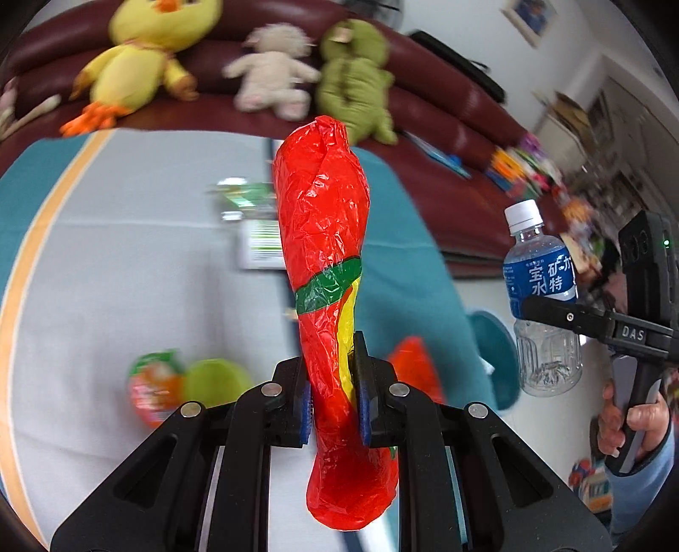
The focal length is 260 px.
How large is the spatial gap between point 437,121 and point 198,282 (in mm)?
1255

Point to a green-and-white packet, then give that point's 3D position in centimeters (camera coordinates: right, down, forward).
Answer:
(254, 225), at (-7.4, -4.9, 23.9)

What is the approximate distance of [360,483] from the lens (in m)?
0.082

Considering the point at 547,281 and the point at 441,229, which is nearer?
the point at 547,281

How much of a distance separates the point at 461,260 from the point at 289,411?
1005mm

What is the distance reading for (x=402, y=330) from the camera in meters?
0.295

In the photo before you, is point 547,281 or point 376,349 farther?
point 376,349

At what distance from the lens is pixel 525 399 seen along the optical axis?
3.212ft

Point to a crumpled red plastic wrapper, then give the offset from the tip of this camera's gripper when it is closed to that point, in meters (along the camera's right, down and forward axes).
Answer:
(322,237), offset (-0.003, -0.049, -0.036)

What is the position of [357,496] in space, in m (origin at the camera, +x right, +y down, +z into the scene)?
(0.011, 0.093, 0.081)

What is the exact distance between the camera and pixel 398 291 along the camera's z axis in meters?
0.329

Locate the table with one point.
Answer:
(106, 276)

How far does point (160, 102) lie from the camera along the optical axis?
0.488 meters

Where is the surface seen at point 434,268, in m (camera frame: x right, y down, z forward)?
(0.155, -0.013, 0.374)

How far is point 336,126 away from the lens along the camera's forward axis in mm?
120

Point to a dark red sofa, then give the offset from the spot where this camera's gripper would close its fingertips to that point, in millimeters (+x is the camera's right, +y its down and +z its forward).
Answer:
(446, 114), offset (575, -853, 909)

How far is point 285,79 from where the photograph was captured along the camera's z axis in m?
0.613

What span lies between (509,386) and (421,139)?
104.8cm

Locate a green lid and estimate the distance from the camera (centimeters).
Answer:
[216, 382], 18.5 centimeters

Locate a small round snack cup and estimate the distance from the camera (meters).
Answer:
[155,389], 0.148 meters

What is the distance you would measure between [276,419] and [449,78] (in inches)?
56.02

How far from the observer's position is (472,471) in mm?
47

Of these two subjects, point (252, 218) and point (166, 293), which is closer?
point (166, 293)
